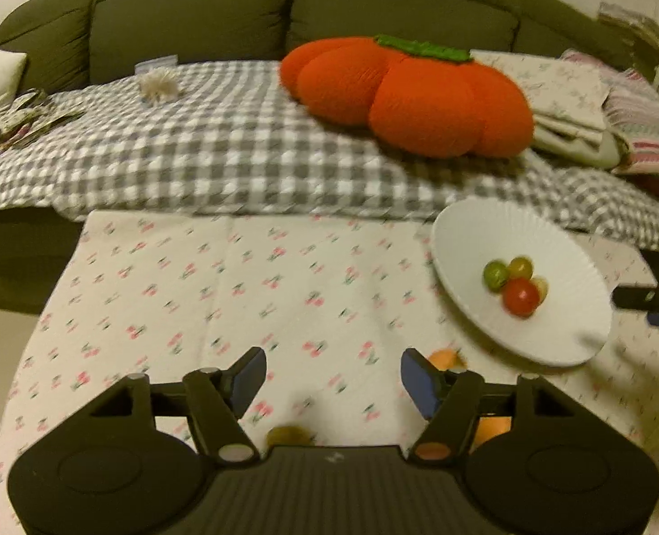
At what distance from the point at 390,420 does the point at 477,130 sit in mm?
309

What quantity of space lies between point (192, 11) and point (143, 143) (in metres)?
0.554

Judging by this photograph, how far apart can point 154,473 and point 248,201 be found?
316 millimetres

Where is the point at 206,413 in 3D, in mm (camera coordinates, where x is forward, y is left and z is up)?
(74, 31, -37)

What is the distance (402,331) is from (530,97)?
1.762 ft

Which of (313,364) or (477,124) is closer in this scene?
(313,364)

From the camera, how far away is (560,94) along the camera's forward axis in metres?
0.466

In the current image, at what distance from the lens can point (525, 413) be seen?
0.067 meters

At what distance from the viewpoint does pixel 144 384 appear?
0.083 meters

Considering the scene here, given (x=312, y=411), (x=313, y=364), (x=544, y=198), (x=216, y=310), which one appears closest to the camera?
(x=312, y=411)

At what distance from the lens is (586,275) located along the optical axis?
0.291 m

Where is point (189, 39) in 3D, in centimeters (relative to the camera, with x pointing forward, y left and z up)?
(62.3, 34.1, 55.6)

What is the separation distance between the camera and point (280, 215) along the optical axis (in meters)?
0.350

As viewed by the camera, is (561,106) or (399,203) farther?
(561,106)

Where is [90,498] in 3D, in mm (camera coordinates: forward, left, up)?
(37, 43, -41)

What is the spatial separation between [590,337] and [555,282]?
3.40 inches

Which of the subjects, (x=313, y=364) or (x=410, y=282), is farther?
(x=410, y=282)

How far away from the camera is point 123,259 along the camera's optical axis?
298 millimetres

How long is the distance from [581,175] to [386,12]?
0.569 meters

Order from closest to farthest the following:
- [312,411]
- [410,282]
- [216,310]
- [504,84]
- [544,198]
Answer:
[312,411] < [216,310] < [410,282] < [504,84] < [544,198]

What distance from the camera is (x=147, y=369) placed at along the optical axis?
0.730 ft

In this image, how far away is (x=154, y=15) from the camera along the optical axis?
578 mm

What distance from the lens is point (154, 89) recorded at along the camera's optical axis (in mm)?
423
